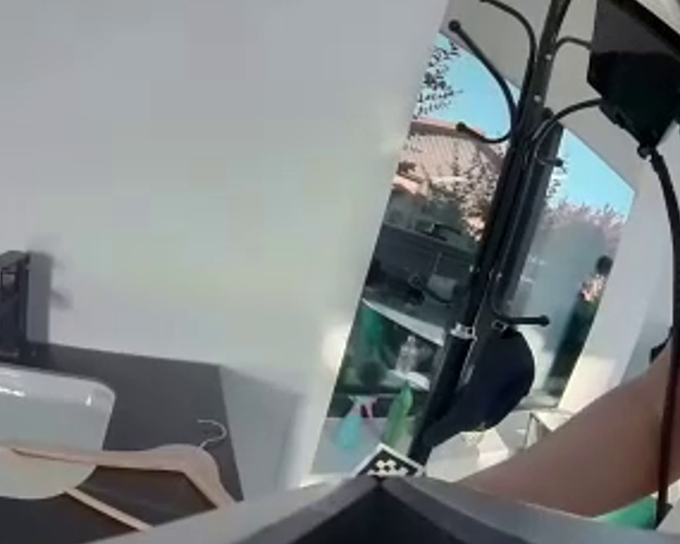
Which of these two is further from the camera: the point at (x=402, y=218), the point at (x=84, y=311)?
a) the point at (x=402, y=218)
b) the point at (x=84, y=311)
a
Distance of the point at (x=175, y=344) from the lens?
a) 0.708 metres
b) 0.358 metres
a
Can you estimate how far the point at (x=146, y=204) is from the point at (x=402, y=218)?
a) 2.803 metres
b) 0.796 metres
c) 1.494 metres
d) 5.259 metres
b
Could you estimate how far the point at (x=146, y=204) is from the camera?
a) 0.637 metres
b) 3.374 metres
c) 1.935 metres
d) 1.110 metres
a
